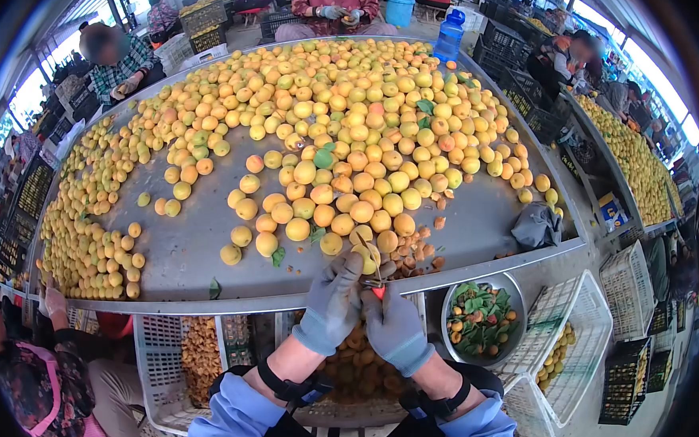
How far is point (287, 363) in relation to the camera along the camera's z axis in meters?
0.27

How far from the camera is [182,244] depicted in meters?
0.47

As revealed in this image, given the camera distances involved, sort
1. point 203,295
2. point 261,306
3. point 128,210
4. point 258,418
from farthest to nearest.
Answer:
point 128,210 > point 203,295 > point 261,306 > point 258,418

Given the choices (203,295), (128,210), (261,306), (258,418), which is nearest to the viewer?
(258,418)

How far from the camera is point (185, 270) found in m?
0.45

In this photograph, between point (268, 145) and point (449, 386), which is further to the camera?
point (268, 145)

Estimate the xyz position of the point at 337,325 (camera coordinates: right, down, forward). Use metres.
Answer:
(-0.015, 0.132, 0.281)

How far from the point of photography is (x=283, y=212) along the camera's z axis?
0.46 metres

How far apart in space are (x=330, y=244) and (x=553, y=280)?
3.739 feet

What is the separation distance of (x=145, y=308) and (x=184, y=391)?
582 mm

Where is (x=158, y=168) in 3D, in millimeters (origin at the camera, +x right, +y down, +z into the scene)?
(-577, -168, 567)

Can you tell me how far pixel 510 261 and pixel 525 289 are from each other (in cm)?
68.0

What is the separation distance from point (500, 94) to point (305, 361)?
1.03 meters

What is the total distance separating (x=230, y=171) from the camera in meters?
0.57

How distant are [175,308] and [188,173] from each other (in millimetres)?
345

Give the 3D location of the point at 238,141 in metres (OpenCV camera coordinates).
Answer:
(-0.306, -0.221, 0.611)

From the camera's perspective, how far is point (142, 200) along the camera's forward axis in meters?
0.49

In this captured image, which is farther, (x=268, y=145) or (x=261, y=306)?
(x=268, y=145)

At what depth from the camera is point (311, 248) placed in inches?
18.56

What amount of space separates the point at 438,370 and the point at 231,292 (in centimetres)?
39.9

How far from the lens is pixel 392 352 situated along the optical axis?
0.28m

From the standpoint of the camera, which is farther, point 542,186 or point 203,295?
point 542,186

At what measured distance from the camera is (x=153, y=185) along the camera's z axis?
539 mm
